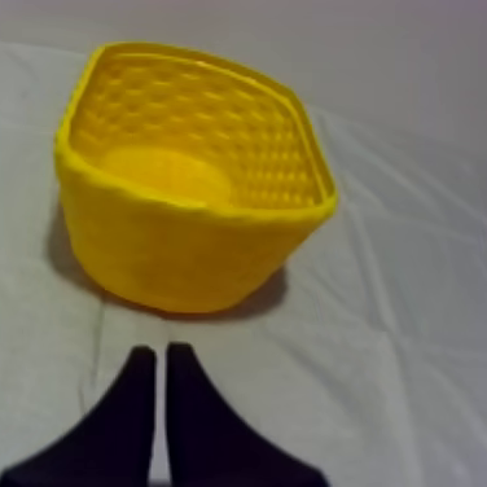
- Would a 3 in slot accommodate the yellow basket seen at (172,246) widthwise? Answer yes or no.
= no
